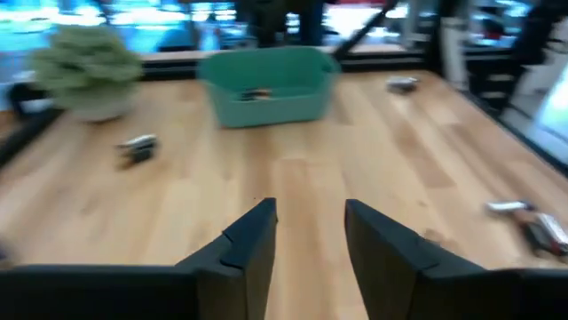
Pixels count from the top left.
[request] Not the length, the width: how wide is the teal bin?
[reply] approximately 7.4in
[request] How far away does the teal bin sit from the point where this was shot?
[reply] approximately 21.2in
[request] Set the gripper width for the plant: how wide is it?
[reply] approximately 5.1in
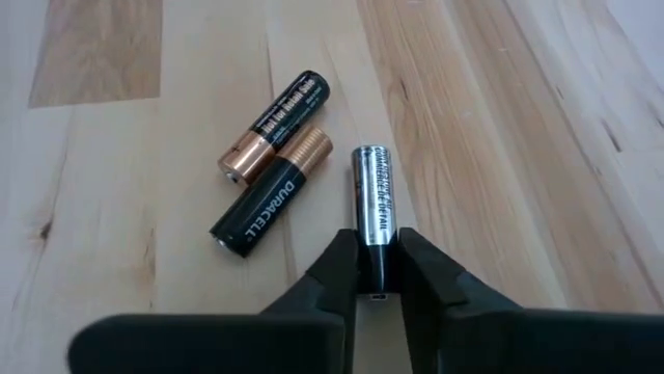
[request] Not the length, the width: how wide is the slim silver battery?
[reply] approximately 0.5in
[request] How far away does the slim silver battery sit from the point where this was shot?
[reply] approximately 4.2in
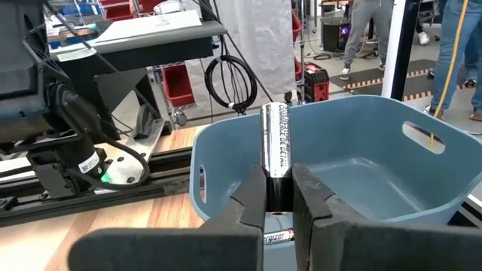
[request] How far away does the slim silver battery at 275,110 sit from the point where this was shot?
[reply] approximately 4.5in
